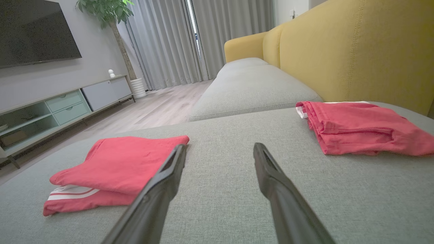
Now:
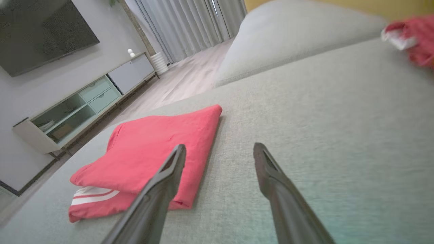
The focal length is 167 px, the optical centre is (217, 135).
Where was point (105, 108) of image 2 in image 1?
[70, 121]
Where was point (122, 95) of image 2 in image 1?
[91, 112]
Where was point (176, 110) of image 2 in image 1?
[152, 135]
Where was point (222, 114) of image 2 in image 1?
[189, 143]
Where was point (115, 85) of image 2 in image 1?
[87, 100]
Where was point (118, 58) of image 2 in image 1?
[97, 75]
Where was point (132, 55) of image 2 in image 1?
[112, 75]
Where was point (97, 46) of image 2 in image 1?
[77, 60]
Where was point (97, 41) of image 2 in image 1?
[79, 56]
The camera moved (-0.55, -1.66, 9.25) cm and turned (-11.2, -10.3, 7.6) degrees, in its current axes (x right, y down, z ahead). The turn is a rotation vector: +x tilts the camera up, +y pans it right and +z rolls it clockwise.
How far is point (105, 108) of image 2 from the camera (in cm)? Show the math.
In image 1: (70, 121)
Lens distortion: small
Without the rotation = (70, 121) rotated by (11.2, 10.3, -7.6) degrees = (111, 107)
Disparity in x = 111 − 105 = 6 px, too small to triangulate
Depth ≈ 199.8 cm
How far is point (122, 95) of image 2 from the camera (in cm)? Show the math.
In image 1: (91, 112)
Lens distortion: small
Without the rotation = (91, 112) rotated by (11.2, 10.3, -7.6) degrees = (126, 96)
Disparity in x = 126 − 122 = 4 px, too small to triangulate
Depth ≈ 222.0 cm
